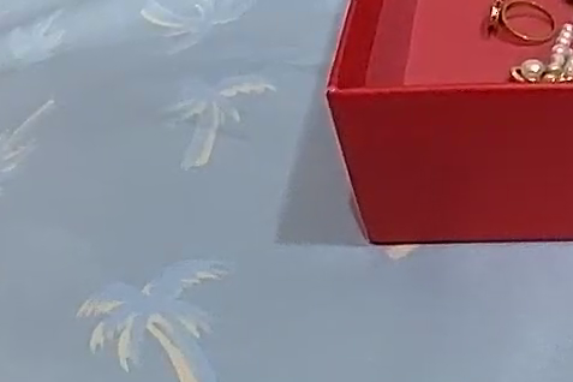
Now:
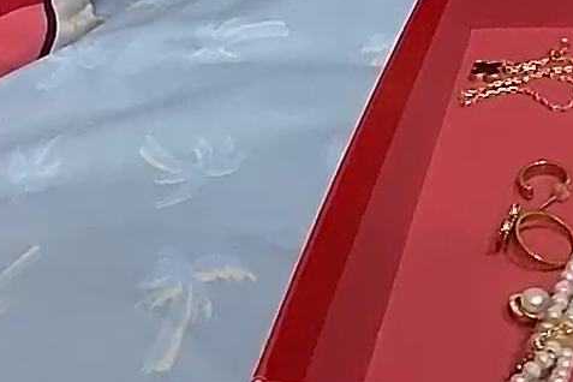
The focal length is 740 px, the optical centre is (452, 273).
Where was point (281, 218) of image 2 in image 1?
[289, 41]
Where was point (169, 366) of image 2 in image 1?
[206, 161]
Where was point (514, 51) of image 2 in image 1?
out of view
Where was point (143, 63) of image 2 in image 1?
out of view
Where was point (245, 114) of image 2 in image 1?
out of view
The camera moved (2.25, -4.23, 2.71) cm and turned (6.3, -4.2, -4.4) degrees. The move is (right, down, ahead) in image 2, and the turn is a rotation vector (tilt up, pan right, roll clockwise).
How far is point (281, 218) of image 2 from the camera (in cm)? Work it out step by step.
Same point in image 1: (289, 41)
Lens distortion: too large to triangulate
Depth by eye ~ 24.7 cm
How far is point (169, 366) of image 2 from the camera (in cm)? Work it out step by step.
Same point in image 1: (206, 161)
Lens distortion: too large to triangulate
Depth by eye ~ 19.9 cm
